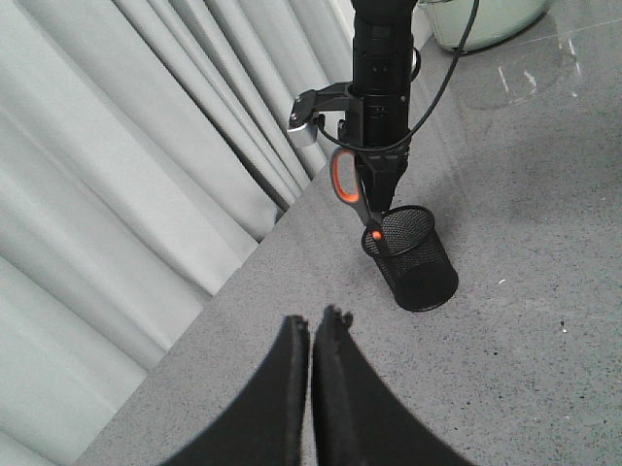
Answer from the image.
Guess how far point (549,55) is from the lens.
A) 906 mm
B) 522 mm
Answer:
A
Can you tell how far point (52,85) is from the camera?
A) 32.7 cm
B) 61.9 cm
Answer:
B
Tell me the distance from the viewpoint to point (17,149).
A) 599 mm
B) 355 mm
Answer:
A
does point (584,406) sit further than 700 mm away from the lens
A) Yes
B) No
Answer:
B
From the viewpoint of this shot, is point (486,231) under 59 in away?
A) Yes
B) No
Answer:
A
